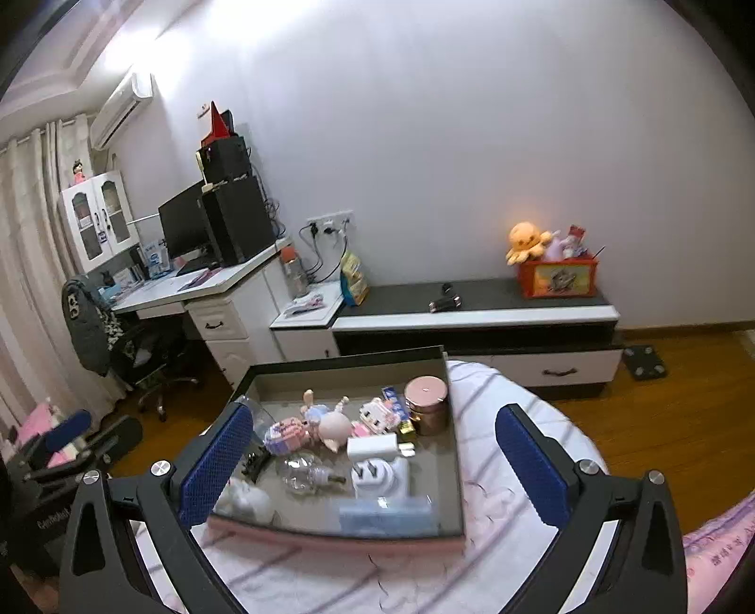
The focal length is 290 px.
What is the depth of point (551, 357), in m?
0.97
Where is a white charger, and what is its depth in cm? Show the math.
Location: (377, 447)
Opposite edges: (346, 451), (398, 445)
Apparent span = √((398 − 346)² + (451 − 445)²) = 52 px
Real span ≈ 4.9 cm
Distance from the camera = focal length × real span ÷ apparent span = 290 × 4.9 ÷ 52 = 27.3 cm
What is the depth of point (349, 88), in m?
0.95
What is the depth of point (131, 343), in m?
1.32
